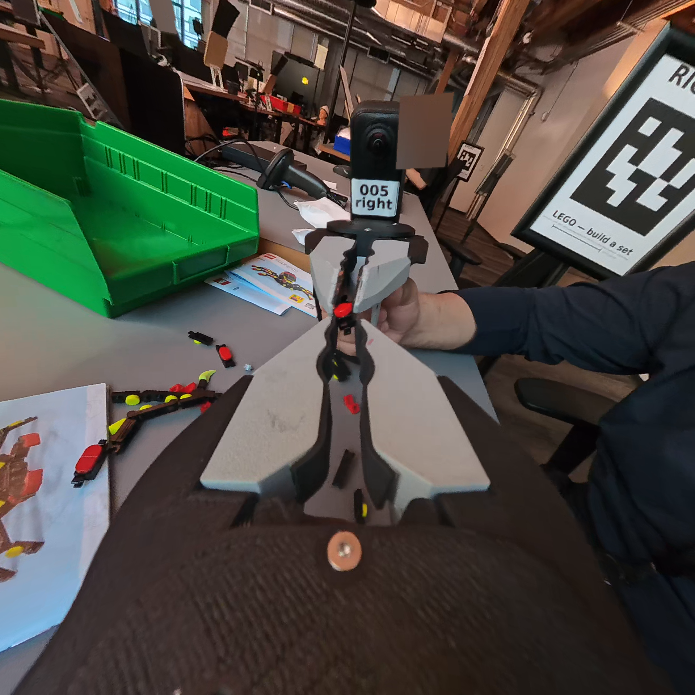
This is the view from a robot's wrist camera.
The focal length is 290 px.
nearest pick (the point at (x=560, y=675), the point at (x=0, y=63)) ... The point at (x=560, y=675).
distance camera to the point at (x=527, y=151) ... 494 centimeters.
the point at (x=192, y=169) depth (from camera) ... 37 centimeters.
